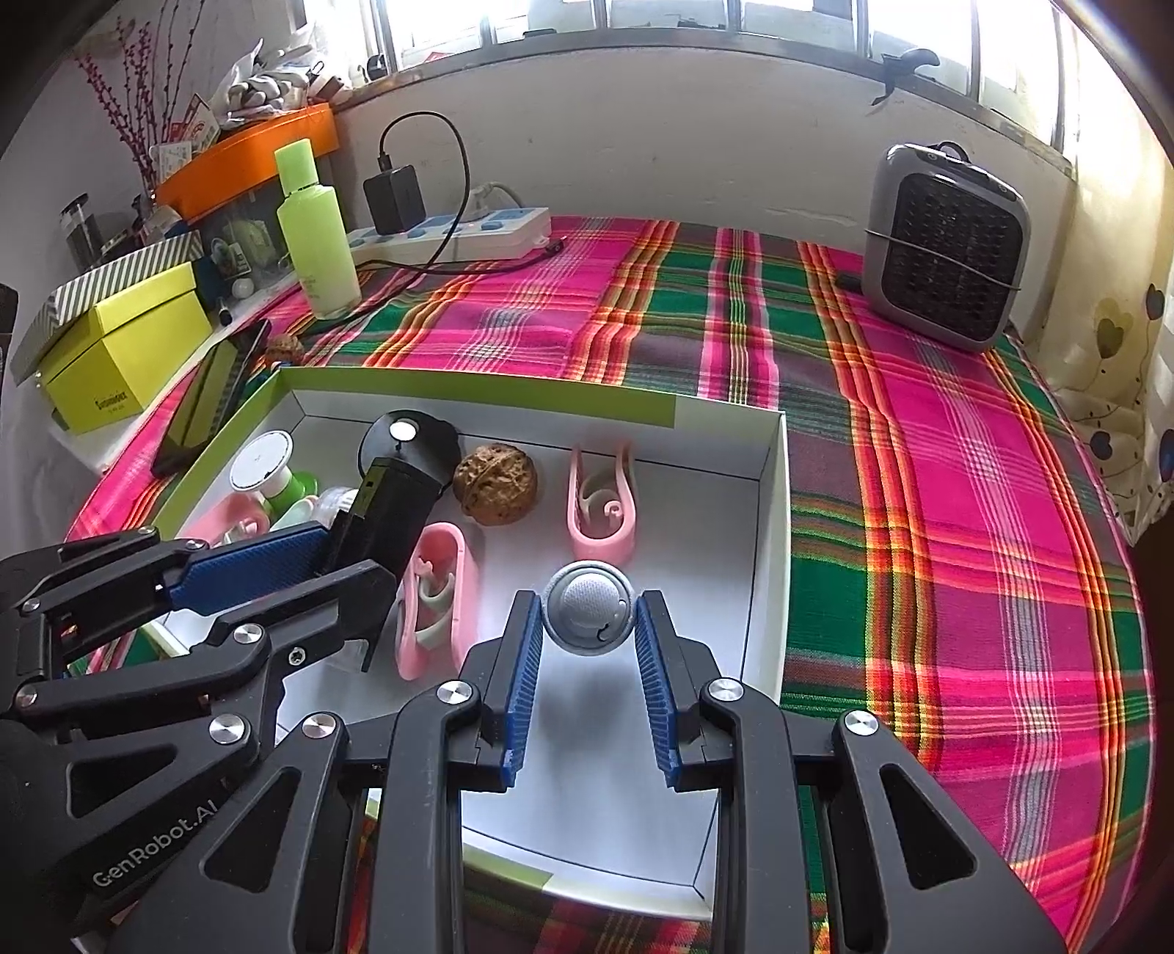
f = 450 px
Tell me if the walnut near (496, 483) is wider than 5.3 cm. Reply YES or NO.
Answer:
NO
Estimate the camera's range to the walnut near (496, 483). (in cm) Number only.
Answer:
14.7
